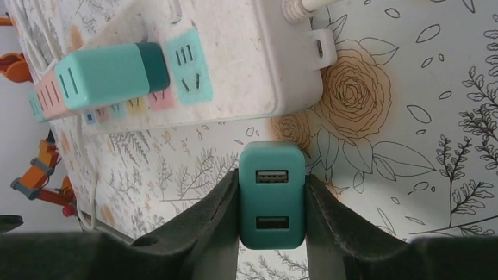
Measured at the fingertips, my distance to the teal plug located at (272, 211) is 2.1 centimetres.
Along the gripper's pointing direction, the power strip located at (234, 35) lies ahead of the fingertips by 3.7 centimetres.
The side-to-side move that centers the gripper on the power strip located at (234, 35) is 1.6 centimetres to the left.
